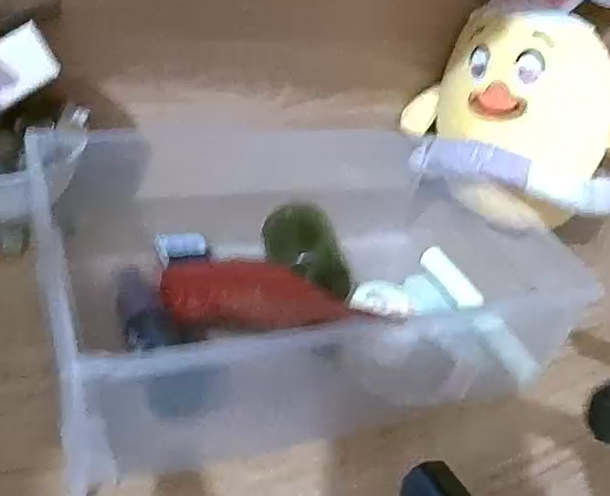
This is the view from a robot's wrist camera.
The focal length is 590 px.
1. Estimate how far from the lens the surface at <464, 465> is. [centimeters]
approx. 25.6 centimeters
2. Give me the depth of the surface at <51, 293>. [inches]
approx. 6.8 inches
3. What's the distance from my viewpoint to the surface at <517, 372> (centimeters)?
approx. 29.0 centimeters
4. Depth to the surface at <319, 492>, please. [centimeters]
approx. 22.6 centimeters
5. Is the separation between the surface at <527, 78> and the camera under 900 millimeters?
yes
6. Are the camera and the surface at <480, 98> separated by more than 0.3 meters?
yes
